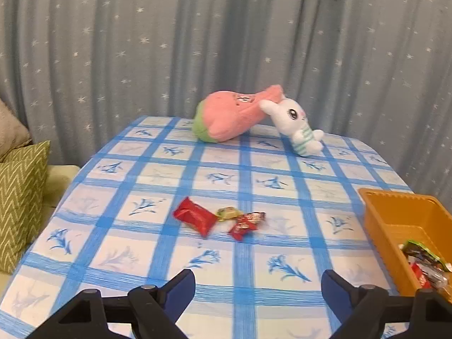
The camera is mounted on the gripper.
### Check whether the width of the red foil candy packet at (190, 213) is under 0.06 metres. (Y/N)
Y

### What's farther from the viewpoint: the orange ribbed plastic tray or the blue-and-white checked cloth?
orange ribbed plastic tray

### Of the red foil candy packet at (190, 213) and the white rabbit plush, which has the smaller depth?
red foil candy packet

